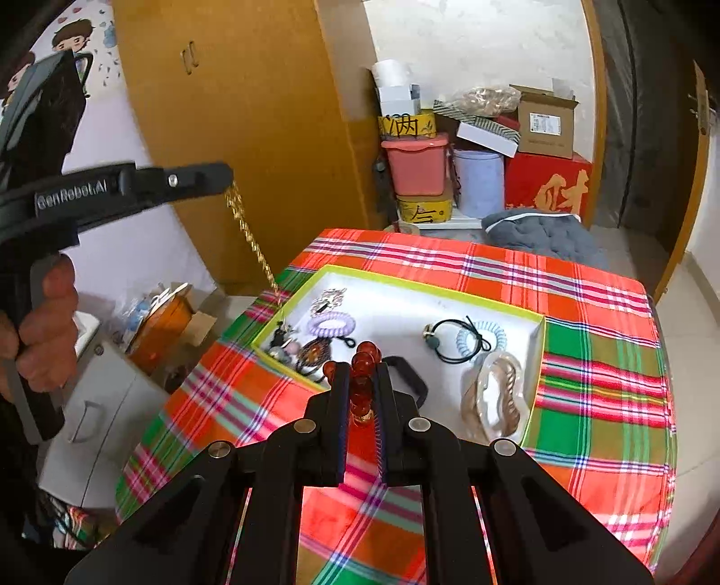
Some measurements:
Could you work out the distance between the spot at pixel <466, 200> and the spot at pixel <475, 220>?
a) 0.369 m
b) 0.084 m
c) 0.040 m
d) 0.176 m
b
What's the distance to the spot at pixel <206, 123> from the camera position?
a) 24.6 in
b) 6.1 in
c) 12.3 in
a
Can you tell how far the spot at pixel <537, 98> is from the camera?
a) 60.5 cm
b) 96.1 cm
a
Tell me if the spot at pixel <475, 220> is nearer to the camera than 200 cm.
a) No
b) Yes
b
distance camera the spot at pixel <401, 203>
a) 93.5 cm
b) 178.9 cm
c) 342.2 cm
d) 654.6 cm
a
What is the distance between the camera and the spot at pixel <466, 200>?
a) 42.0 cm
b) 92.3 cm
b
